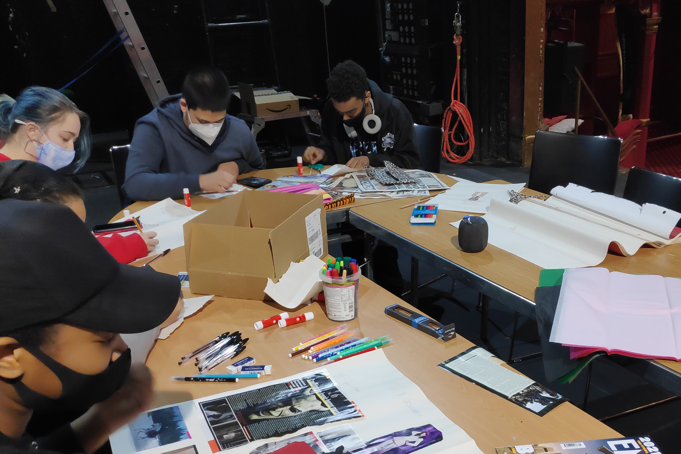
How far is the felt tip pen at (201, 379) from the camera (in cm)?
127.5
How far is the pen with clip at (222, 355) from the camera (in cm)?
134.7
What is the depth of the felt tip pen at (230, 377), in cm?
127.8
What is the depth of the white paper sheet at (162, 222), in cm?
221.5
